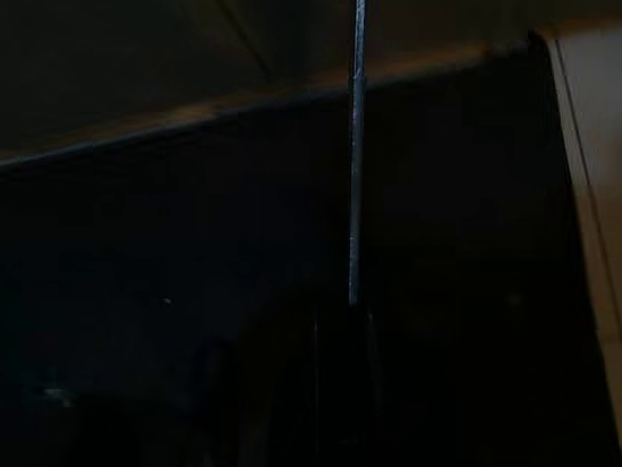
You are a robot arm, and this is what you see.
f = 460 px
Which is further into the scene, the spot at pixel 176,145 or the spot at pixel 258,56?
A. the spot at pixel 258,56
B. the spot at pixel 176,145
B
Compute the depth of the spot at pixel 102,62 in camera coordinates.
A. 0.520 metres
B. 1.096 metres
A
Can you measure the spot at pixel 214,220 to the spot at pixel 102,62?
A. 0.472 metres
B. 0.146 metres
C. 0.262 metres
C
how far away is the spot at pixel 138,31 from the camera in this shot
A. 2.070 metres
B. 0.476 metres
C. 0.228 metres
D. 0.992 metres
B
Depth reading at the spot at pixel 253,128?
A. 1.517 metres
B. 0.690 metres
B
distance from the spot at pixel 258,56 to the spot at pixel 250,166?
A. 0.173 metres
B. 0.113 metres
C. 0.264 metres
A
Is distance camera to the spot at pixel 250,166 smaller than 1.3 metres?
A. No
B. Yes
B
